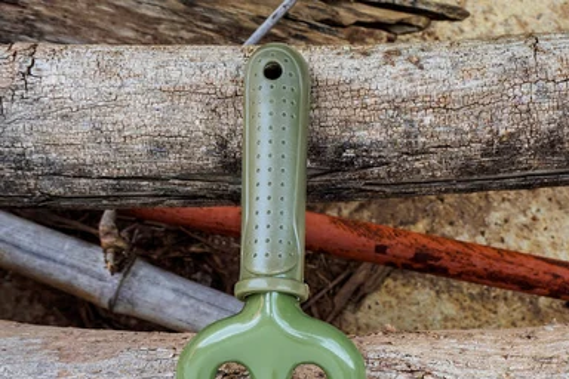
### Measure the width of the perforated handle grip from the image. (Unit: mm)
Roughly 30 mm.

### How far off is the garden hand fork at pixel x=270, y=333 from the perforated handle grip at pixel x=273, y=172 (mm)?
Around 82 mm.

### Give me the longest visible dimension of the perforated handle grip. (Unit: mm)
Best guess, 125 mm.

